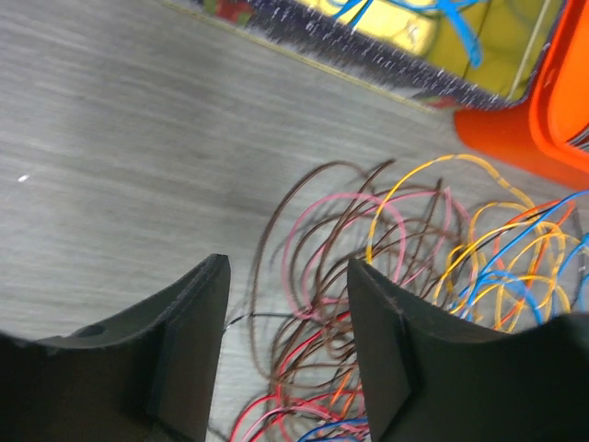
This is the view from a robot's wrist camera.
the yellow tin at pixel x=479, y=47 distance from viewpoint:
7.3 inches
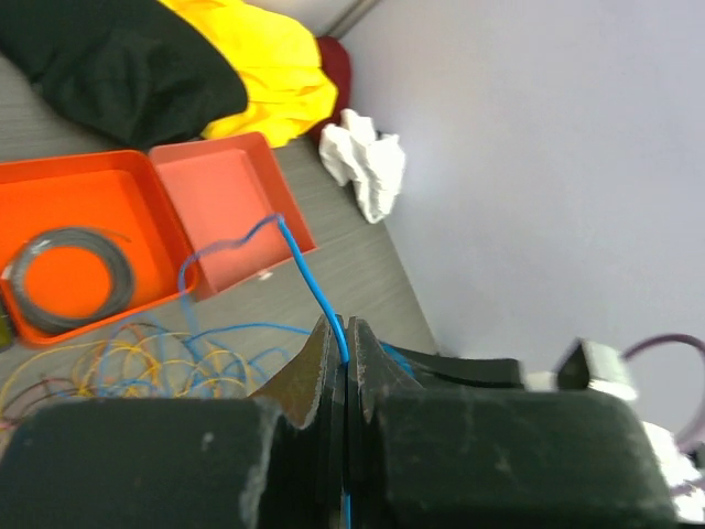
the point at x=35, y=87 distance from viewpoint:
19.6 inches
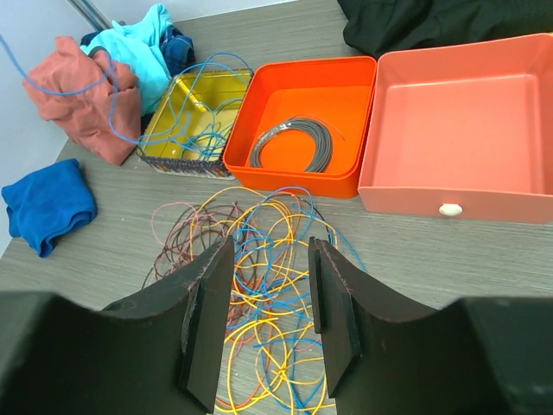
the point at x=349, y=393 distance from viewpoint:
3.1 inches
